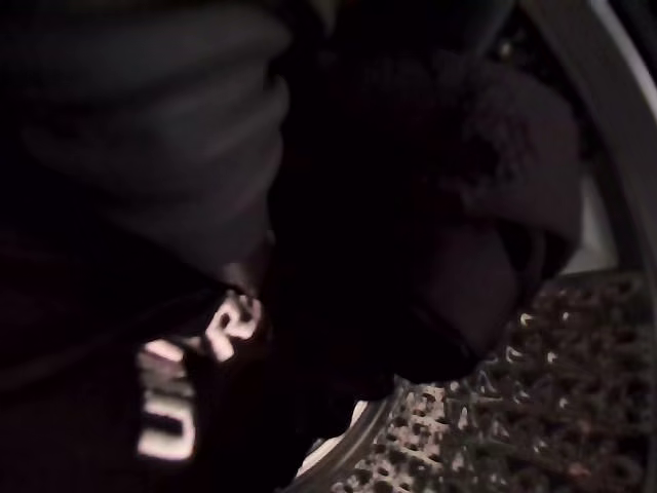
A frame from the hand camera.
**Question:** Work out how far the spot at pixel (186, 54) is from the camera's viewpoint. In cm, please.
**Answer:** It's roughly 6.1 cm from the lens.

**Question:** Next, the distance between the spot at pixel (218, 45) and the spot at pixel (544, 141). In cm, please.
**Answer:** Somewhere around 8.3 cm.

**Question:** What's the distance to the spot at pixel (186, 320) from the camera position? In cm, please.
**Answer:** The depth is 9.7 cm.

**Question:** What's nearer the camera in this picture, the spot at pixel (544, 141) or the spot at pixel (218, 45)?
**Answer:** I'd say the spot at pixel (218, 45).

